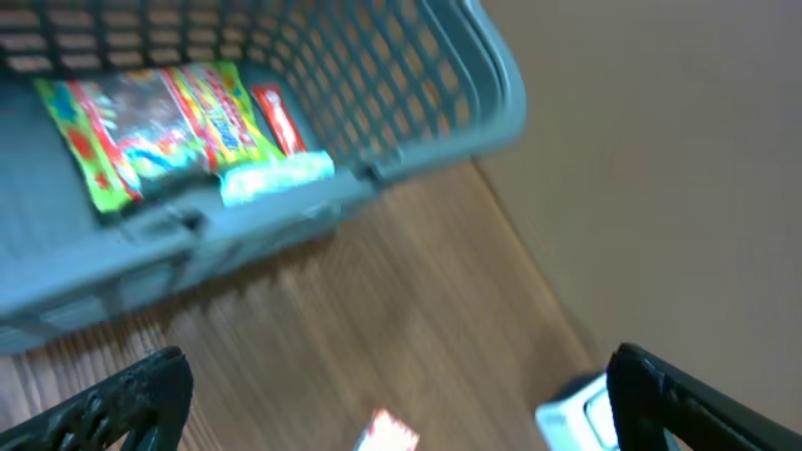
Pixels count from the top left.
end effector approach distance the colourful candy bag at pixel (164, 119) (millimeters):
314
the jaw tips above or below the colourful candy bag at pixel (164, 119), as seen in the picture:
below
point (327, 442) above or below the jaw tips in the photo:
below
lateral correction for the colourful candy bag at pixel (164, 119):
left
